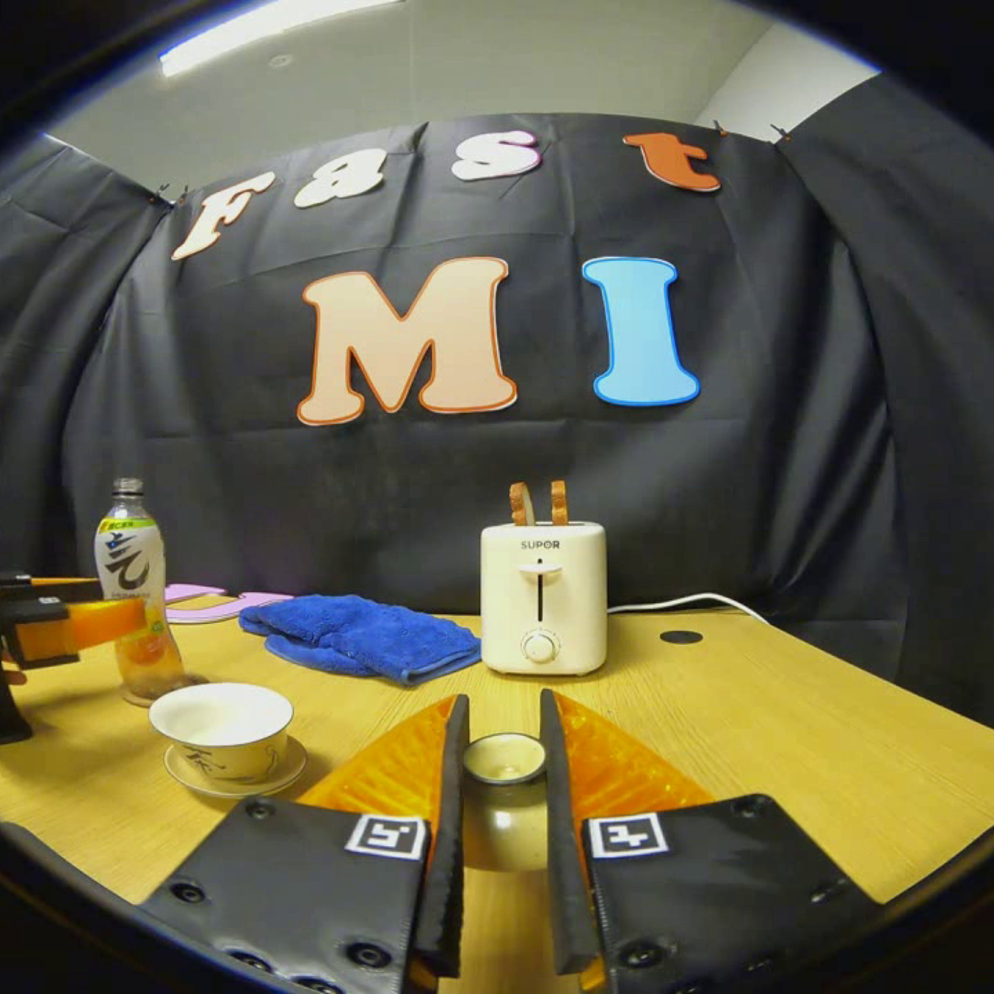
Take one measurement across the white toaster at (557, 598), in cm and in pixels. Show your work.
Physical span: about 13.1 cm
Edges: (481, 598), (606, 598)
Span in the image = 606 - 481 = 125 px
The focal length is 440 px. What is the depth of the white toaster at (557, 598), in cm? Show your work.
Distance = focal length * physical span / span in the image = 440 * 13.1 / 125 = 46.1 cm
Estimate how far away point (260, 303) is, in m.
0.755
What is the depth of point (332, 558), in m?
0.787
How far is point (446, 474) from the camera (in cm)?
73.7
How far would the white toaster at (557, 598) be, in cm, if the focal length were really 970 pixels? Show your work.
Distance = focal length * physical span / span in the image = 970 * 13.1 / 125 = 101.7 cm
